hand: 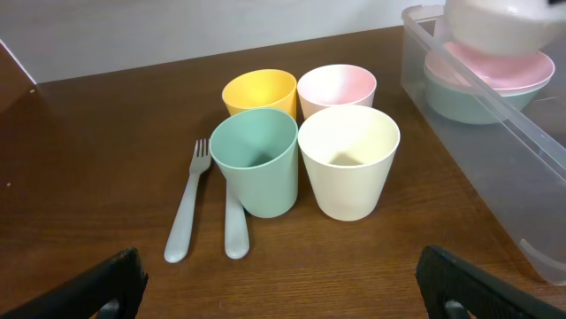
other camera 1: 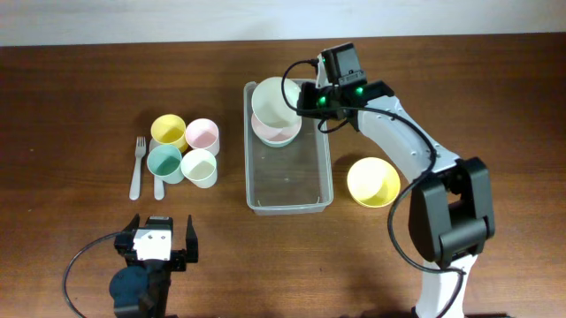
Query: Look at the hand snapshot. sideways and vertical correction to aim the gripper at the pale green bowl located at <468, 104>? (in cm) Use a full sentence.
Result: Aiming the tool tip at the pale green bowl located at <468, 104> without moving forward requires 16 centimeters right and 0 centimeters up.
